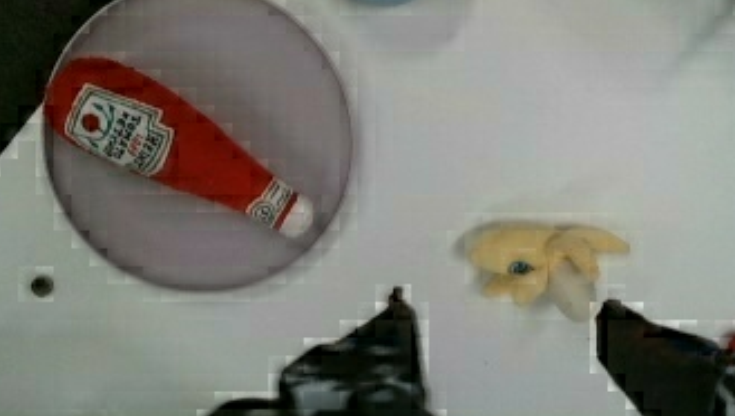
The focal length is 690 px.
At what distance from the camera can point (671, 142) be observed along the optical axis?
1.865 feet

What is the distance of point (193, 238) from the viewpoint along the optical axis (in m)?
0.559

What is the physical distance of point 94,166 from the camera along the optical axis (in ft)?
1.835

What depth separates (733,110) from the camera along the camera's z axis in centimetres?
57.0

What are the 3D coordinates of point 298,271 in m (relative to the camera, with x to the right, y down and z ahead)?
(-0.057, 0.052, 0.567)

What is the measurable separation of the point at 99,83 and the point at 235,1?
125 mm

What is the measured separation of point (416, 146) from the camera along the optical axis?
0.566 metres

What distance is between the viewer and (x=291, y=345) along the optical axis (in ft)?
1.857

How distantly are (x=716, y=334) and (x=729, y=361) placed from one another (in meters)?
0.500

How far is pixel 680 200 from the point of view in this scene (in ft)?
1.872

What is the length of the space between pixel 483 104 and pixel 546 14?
0.091 meters

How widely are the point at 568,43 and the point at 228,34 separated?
0.277 m

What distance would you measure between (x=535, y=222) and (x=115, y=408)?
374 mm

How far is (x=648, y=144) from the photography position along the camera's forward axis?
1.863ft

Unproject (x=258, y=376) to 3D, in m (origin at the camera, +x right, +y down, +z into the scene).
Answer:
(-0.090, 0.138, 0.566)

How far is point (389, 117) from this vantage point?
0.564m

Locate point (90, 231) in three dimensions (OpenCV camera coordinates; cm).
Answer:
(-22.3, 1.9, 55.8)

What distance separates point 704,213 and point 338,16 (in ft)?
1.129
